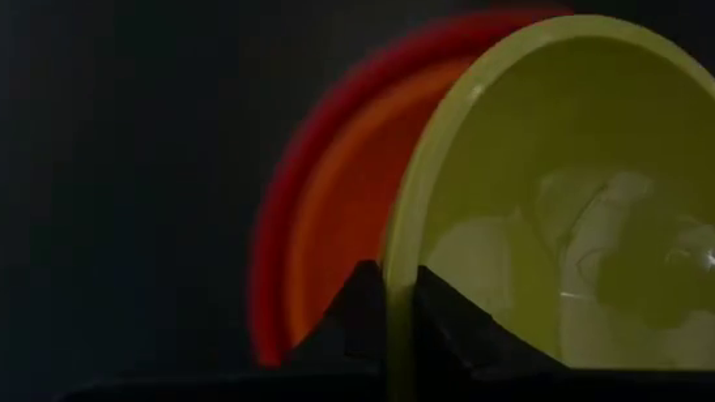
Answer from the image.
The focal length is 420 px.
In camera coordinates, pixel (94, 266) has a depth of 29.1 cm.
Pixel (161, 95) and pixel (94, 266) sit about 12.7 cm from each other.
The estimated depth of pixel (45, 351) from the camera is 28.5 cm.
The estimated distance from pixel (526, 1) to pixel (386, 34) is 11.2 cm.
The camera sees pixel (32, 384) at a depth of 28.3 cm.
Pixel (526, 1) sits 32.1 cm from the camera.
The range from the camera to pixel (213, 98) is 30.3 cm.
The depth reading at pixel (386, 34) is 31.3 cm.
